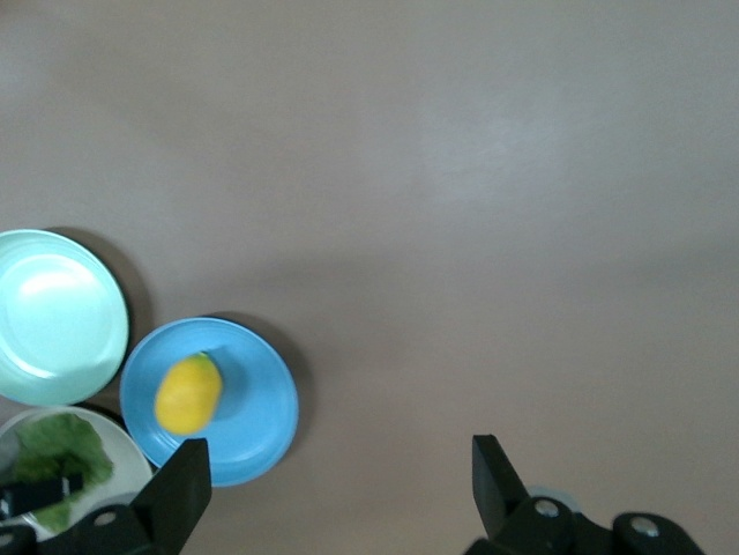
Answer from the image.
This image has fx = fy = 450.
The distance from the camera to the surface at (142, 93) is 46 cm.
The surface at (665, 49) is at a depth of 44 cm.
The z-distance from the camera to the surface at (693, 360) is 49 cm.
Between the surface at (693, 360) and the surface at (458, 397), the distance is 26 cm.
